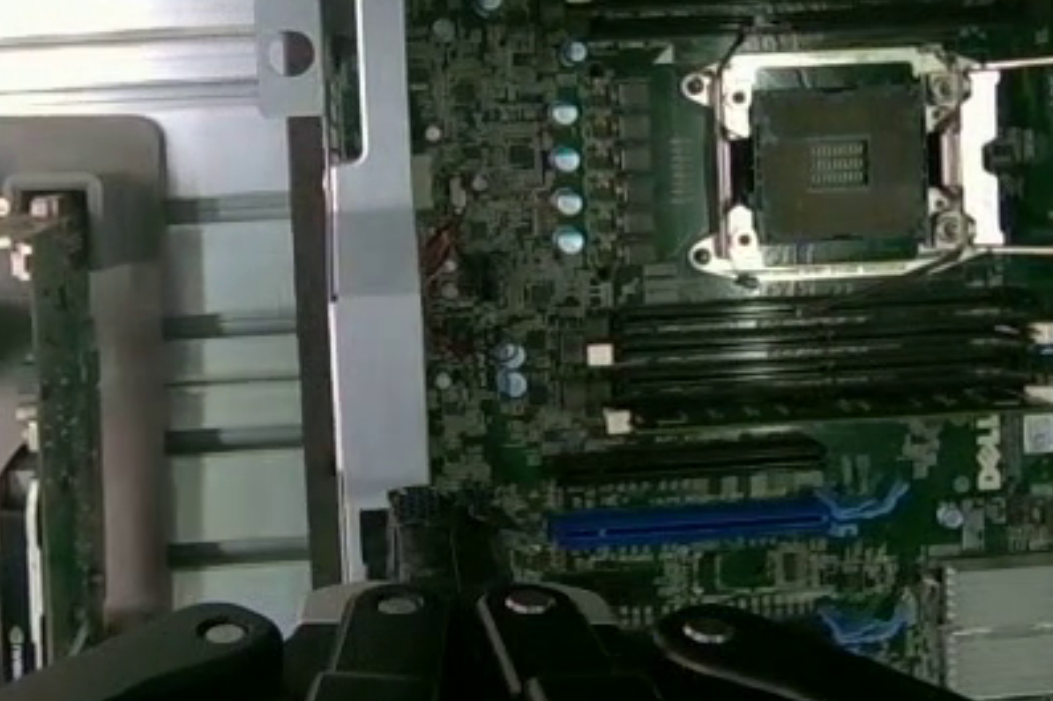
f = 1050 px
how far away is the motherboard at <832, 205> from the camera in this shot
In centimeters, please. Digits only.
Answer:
34.3
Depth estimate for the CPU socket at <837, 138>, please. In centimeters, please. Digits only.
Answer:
34.3
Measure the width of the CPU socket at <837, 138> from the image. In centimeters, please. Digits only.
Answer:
8.2
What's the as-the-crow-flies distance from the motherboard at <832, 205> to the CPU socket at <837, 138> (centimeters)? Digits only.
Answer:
2.2
